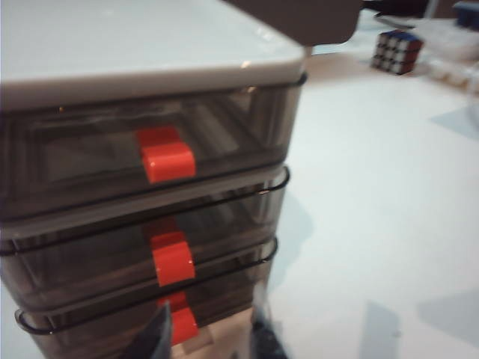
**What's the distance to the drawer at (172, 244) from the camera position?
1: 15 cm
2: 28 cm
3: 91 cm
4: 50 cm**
1: 15 cm

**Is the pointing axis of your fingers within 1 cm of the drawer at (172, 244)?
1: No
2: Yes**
1: No

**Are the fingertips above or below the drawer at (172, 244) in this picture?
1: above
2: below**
2: below

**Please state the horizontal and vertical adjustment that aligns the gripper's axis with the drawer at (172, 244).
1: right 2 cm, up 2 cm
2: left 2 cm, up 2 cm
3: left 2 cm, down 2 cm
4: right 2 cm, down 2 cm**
3: left 2 cm, down 2 cm

